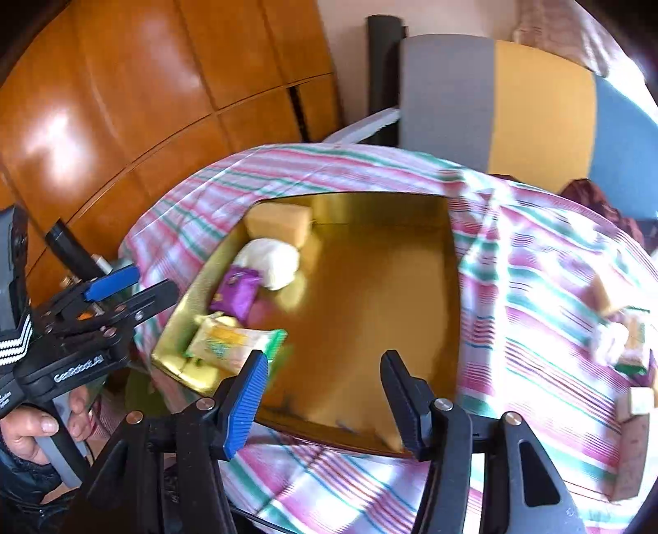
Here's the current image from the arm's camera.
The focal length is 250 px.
### Between the spot at pixel (181, 184) and the spot at pixel (377, 415), which is at greater depth?
Between the spot at pixel (377, 415) and the spot at pixel (181, 184), the one that lies farther from the camera is the spot at pixel (181, 184).

### Estimate depth: the spot at pixel (385, 438).
The range from the camera to the spot at pixel (385, 438) is 173 millimeters.

### Is the spot at pixel (524, 283) or is the spot at pixel (519, 394) the farther one from the camera?
Given the spot at pixel (524, 283) and the spot at pixel (519, 394), the farther one from the lens is the spot at pixel (524, 283).

### How far is the spot at pixel (377, 415) from the spot at pixel (519, 394)?
The spot at pixel (377, 415) and the spot at pixel (519, 394) are 131 millimeters apart.

